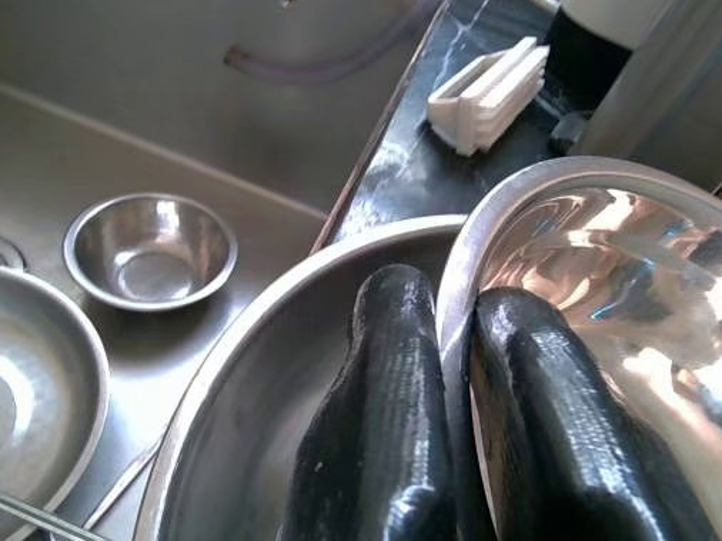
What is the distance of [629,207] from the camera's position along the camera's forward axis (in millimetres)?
148

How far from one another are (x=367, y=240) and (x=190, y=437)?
0.061m

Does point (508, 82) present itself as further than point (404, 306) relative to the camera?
Yes

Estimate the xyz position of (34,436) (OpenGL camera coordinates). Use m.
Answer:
(-0.192, -0.097, -0.333)

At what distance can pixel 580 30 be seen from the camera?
30.4cm

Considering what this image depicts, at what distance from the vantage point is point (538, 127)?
266 mm

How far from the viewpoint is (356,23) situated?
396mm

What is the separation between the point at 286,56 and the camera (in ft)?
1.414

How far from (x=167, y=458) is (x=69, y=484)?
0.831ft

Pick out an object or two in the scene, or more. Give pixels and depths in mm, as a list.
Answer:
- shiny steel bowl [637,363]: 164 mm
- larger steel dish [237,420]: 120 mm

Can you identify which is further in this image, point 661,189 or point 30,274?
point 30,274

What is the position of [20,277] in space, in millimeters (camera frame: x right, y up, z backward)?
(-224, -5, -376)

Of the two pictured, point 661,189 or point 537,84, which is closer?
point 661,189

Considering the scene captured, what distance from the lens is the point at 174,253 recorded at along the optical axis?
17.58 inches

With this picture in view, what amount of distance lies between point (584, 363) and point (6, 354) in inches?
15.07

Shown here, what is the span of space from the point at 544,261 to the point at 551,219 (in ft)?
0.045

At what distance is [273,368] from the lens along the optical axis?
0.127m

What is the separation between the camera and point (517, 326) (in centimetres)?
7.8
